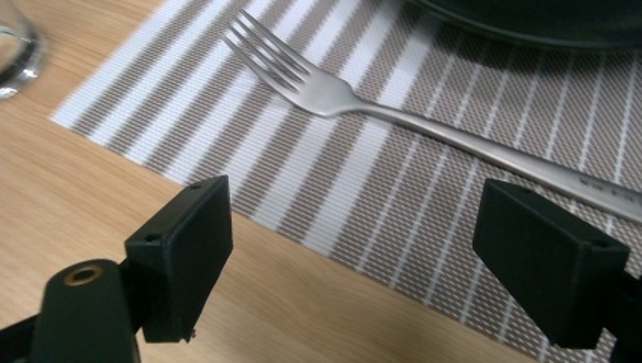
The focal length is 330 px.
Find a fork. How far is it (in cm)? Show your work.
Position in the image: (394, 114)
Edges: (222, 37), (610, 214)
Size in pixels = √((610 - 222)² + (214 - 37)²) = 426 px
Physical size ≈ 19.1 cm
Depth = focal length · physical size / size in pixels = 330 · 19.1 / 426 = 14.8 cm
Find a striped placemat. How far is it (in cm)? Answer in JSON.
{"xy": [364, 188], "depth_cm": 13.3}
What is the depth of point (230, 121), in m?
0.15
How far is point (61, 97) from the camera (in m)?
0.16
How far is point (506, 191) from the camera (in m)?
0.09
